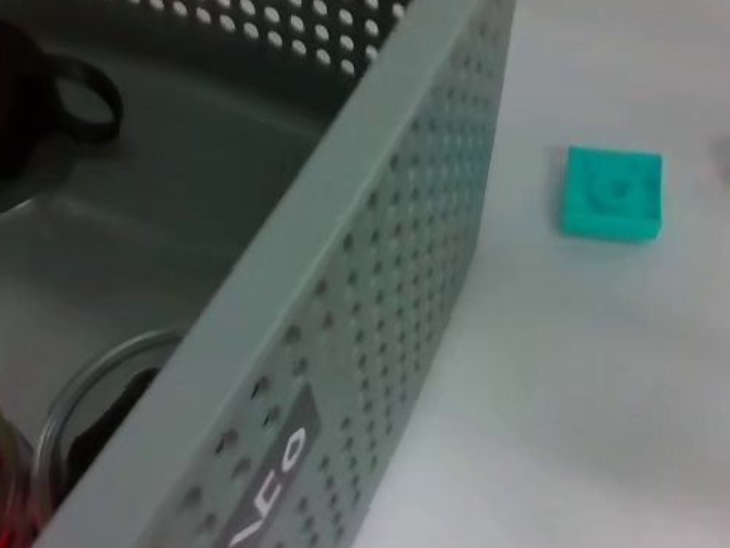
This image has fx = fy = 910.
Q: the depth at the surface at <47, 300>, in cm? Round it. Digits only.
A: 31
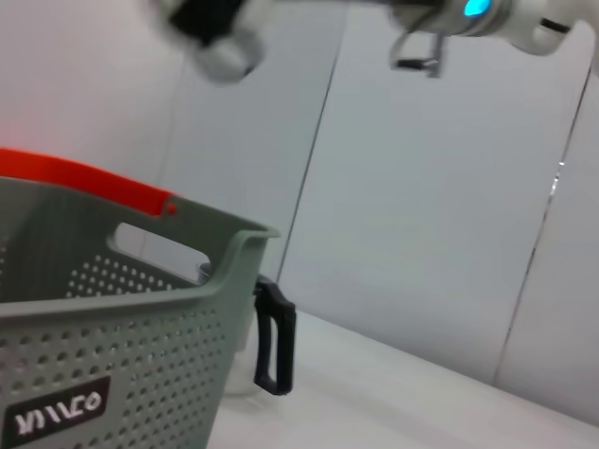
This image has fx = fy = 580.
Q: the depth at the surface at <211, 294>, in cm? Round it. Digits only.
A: 34
